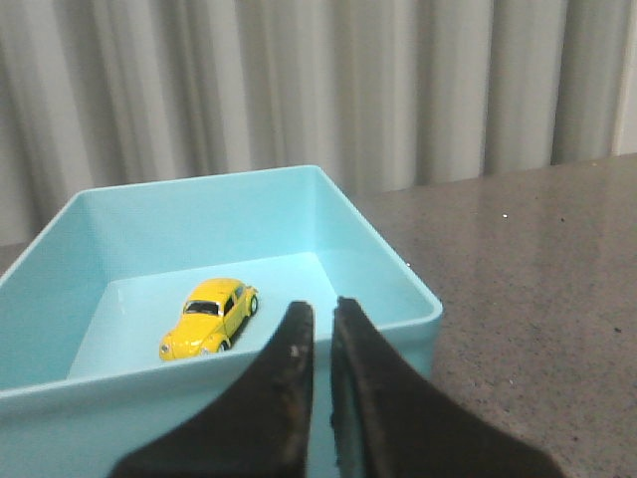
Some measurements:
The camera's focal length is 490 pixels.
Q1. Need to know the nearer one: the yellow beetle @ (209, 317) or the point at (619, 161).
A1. The yellow beetle @ (209, 317) is closer to the camera.

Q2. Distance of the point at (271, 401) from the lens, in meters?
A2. That's 0.069 m.

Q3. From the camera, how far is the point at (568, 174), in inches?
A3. Its depth is about 31.2 in.

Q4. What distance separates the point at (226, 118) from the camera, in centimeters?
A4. Roughly 66.0 cm from the viewpoint.

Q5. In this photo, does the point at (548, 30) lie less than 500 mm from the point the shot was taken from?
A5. Nope.

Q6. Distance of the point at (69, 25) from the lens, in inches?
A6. Its depth is about 22.7 in.

